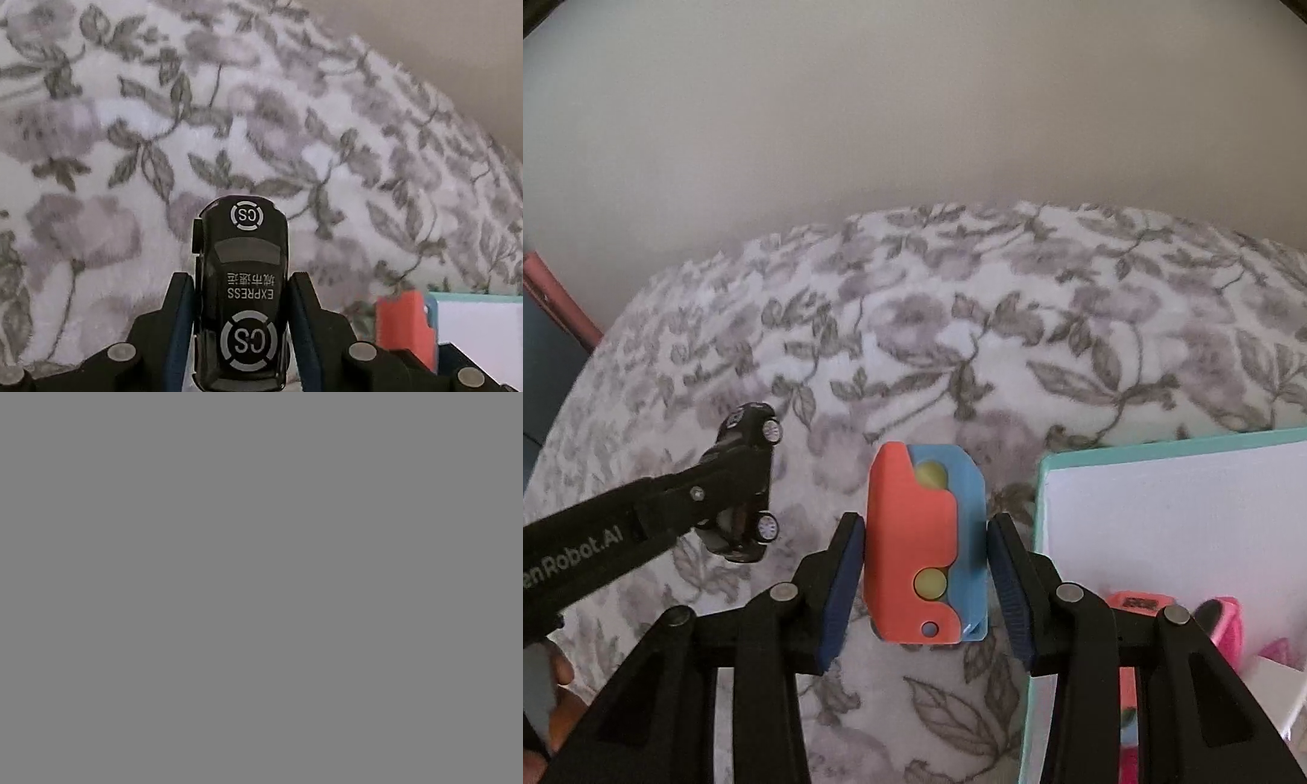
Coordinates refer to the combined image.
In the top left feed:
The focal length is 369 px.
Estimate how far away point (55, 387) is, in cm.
6.9
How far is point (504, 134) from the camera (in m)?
0.471
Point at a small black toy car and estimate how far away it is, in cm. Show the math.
Position in the image: (242, 300)
Opposite edges: (199, 295), (287, 295)
Size in the image = 287 − 199 = 88 px
Real size ≈ 2.8 cm
Distance = focal length × real size ÷ size in the image = 369 × 2.8 ÷ 88 = 11.7 cm
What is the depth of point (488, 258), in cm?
31.2
